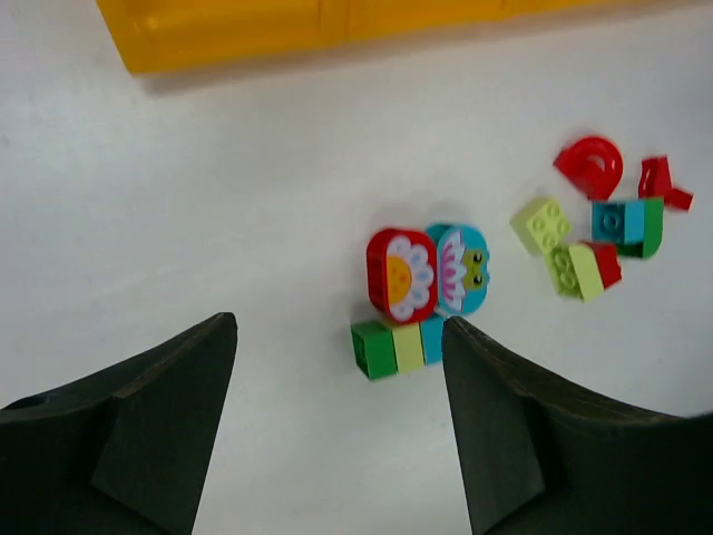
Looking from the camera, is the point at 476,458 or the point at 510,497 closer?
the point at 510,497

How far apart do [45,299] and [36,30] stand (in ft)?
0.482

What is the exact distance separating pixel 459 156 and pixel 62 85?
24.9cm

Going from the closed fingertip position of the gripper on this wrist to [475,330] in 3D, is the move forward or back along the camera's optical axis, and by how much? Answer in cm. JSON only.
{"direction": "back", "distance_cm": 2.1}

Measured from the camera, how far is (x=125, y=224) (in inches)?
10.14

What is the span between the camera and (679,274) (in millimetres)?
392

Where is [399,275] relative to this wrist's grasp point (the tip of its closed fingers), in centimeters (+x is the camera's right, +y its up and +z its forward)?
(3.6, 1.6, 13.0)

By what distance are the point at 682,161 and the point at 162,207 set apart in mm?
421

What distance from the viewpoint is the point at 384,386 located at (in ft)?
1.060

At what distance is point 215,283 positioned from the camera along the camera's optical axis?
0.911 feet

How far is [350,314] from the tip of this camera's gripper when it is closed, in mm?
158

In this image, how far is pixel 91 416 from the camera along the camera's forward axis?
6.9 centimetres

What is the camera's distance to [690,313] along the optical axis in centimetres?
40.4

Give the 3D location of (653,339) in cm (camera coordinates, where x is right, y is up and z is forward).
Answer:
(27.7, -6.0, 39.5)

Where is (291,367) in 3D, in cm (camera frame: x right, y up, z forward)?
(-4.2, -6.4, 30.0)

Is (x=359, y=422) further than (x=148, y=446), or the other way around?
(x=359, y=422)

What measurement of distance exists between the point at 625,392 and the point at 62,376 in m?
0.449

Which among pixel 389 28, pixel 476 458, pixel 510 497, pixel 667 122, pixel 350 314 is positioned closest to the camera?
pixel 510 497

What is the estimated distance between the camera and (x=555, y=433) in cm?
6.5

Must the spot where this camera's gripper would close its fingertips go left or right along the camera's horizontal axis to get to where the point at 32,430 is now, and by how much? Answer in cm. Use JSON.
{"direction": "left", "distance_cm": 3.7}

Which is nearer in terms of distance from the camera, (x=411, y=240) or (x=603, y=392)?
(x=411, y=240)

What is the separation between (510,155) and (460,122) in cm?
4.8

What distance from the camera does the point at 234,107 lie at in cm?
26.5

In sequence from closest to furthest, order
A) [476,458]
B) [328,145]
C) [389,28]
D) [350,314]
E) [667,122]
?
[476,458], [389,28], [328,145], [350,314], [667,122]

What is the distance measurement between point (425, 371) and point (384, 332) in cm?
6.9

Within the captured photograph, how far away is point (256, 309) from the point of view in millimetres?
288

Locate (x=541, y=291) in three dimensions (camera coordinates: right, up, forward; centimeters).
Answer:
(15.4, -1.4, 35.1)
